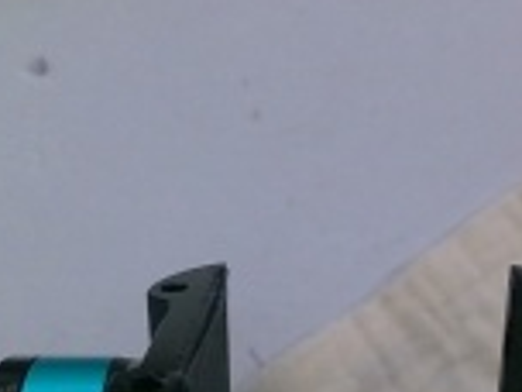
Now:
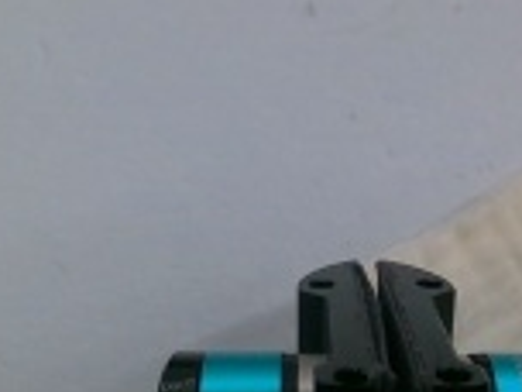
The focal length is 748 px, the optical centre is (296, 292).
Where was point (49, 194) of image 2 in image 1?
[49, 271]
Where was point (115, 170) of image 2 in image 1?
[101, 250]
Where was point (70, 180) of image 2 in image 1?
[65, 260]
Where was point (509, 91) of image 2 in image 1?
[417, 176]
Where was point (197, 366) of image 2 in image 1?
on the gripper
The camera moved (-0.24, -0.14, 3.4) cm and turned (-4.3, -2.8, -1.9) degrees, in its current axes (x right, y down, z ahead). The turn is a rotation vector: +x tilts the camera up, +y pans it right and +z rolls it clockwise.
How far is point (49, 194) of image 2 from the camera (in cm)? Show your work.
Match in image 1: (49, 271)
Lens distortion: small
Corrected for the turn = (49, 271) rotated by (4.3, 2.8, 1.9) degrees = (89, 208)
Shift in x = 89 - 49 = 40 px
Pixels from centre = 89 - 296 = -207 px
Depth = (focal length · move right - pixels from centre · move ahead) / shift = (748 · (-0.24) - (-207) · 3.4) / 40 = (-179.52 - (-703.8)) / 40 = 524.28 / 40 = 13.1 cm
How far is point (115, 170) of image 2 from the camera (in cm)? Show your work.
Match in image 1: (101, 250)
Lens distortion: small
Corrected for the turn = (101, 250) rotated by (4.3, 2.8, 1.9) degrees = (141, 188)
Shift in x = 141 - 115 = 26 px
Pixels from centre = 141 - 296 = -155 px
Depth = (focal length · move right - pixels from centre · move ahead) / shift = (748 · (-0.24) - (-155) · 3.4) / 26 = (-179.52 - (-527)) / 26 = 347.48 / 26 = 13.4 cm
